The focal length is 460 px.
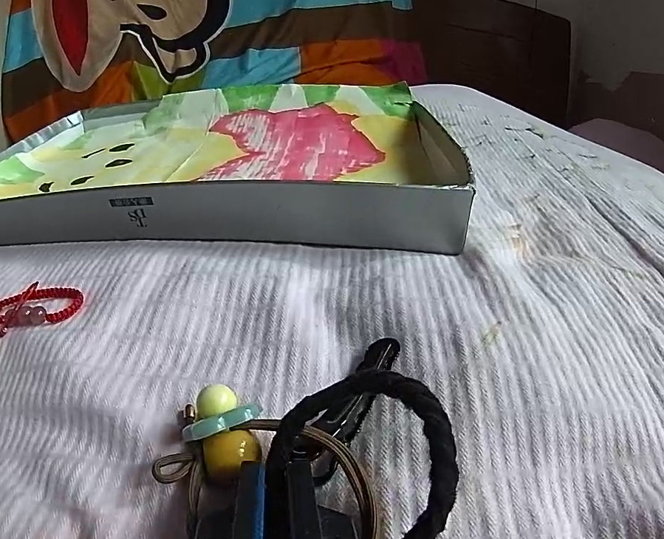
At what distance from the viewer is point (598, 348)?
0.490ft

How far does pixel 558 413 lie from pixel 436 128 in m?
0.247

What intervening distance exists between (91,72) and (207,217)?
1.239 meters

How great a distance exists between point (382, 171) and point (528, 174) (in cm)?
11.5

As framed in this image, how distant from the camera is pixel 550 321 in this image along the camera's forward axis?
161 mm

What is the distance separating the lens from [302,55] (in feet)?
4.151

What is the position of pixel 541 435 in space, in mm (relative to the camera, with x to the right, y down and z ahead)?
(64, 46, 119)

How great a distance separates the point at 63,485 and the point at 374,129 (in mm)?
347

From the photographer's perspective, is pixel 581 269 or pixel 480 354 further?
pixel 581 269

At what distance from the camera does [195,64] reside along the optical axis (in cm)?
125.6

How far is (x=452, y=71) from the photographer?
1.479 meters

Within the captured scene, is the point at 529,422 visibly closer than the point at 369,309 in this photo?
Yes

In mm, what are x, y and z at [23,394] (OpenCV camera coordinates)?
(-115, 43, 136)

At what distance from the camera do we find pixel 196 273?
0.188 m

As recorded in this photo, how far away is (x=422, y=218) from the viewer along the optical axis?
8.17 inches

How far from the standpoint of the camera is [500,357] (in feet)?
0.466

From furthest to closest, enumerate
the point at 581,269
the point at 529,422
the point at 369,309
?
the point at 581,269, the point at 369,309, the point at 529,422

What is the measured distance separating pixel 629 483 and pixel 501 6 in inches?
68.47

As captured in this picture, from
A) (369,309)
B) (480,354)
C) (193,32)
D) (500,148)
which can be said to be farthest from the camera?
(193,32)

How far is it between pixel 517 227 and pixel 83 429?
237mm

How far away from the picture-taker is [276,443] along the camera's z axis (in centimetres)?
11.2

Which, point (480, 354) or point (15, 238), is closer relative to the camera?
point (480, 354)

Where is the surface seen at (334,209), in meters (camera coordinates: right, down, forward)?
(0.001, -0.027, 0.206)
